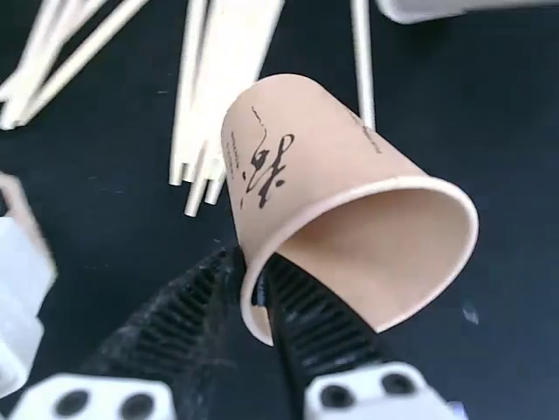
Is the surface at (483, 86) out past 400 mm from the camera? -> No
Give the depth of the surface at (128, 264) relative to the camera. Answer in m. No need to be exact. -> That's 0.25 m.
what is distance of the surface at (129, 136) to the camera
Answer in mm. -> Close to 228 mm.
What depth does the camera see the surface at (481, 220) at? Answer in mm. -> Roughly 339 mm from the viewpoint.
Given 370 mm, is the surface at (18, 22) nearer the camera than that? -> Yes
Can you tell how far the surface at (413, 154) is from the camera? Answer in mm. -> I'd estimate 292 mm.
